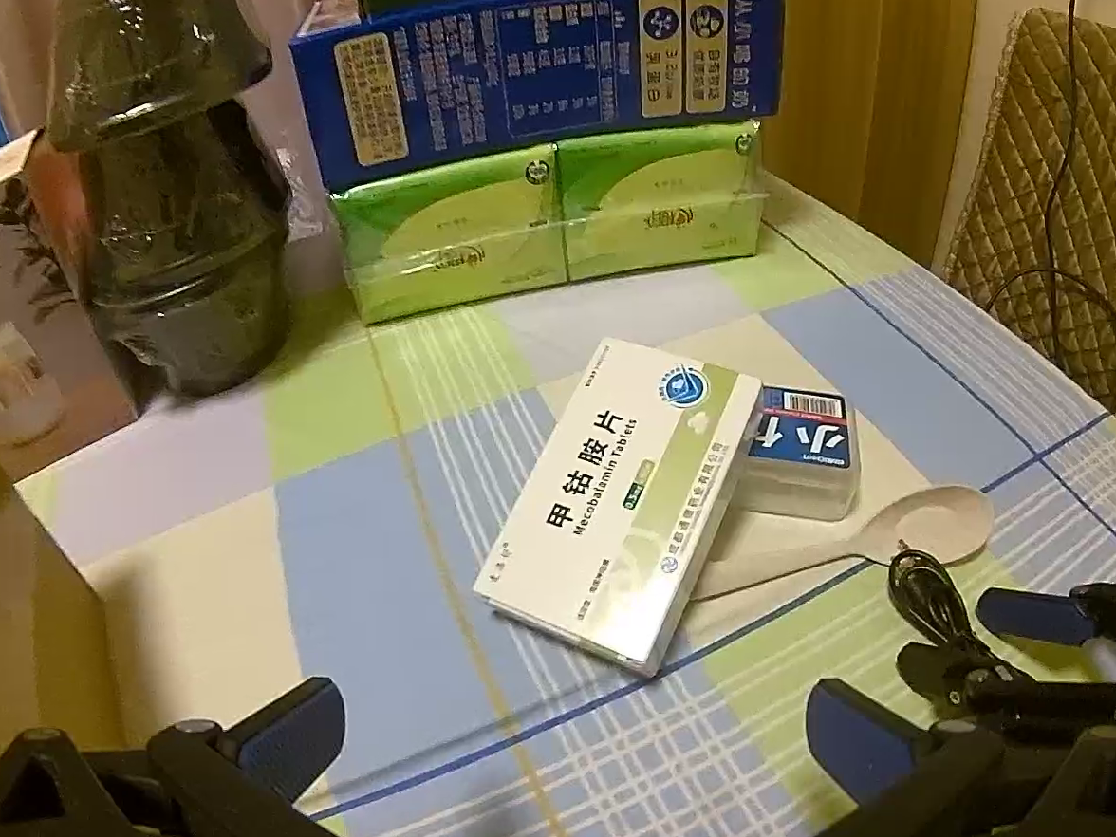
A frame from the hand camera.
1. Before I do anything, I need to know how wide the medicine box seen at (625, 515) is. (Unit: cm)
7 centimeters
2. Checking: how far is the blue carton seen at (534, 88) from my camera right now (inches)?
13 inches
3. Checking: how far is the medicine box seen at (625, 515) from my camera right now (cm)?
26 centimeters
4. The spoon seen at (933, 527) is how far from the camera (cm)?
29 centimeters
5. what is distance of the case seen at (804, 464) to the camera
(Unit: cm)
28 centimeters
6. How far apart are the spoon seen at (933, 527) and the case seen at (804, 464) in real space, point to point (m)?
0.07 meters
